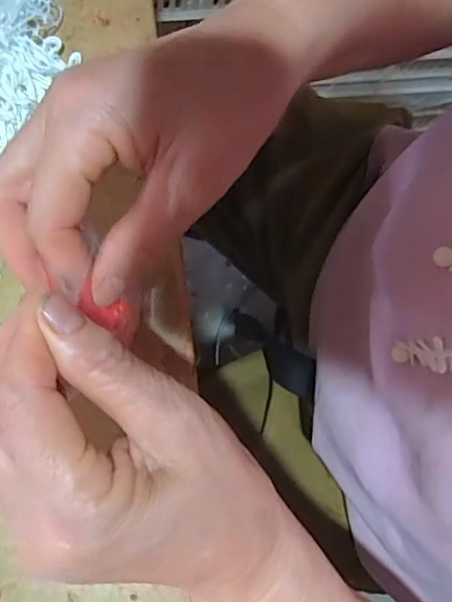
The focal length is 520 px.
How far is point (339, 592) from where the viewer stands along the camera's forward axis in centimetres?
20.3

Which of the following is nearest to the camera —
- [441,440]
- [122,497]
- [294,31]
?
[122,497]

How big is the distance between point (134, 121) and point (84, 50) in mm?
179

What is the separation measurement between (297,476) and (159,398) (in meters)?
0.260

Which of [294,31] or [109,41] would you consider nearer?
[294,31]

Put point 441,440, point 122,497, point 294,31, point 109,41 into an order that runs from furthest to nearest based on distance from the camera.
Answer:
point 109,41
point 441,440
point 294,31
point 122,497

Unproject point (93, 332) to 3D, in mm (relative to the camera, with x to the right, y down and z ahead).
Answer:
(-45, 10, 170)

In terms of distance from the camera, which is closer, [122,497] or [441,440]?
[122,497]

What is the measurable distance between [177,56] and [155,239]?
6.3cm

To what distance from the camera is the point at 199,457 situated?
0.170 meters

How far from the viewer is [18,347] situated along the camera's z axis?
0.161 meters

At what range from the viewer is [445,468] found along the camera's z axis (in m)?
0.263

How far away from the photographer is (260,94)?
0.179 meters

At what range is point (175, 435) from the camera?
0.170 meters

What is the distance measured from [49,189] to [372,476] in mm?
241

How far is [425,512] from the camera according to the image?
271mm

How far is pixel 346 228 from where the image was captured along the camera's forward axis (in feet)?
1.400

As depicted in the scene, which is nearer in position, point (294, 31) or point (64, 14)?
point (294, 31)

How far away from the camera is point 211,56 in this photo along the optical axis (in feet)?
0.573

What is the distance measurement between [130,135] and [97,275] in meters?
0.054

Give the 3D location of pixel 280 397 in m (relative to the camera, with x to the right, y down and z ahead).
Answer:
(0.039, 0.075, 0.427)

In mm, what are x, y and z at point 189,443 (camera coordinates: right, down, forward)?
(-13, 46, 171)
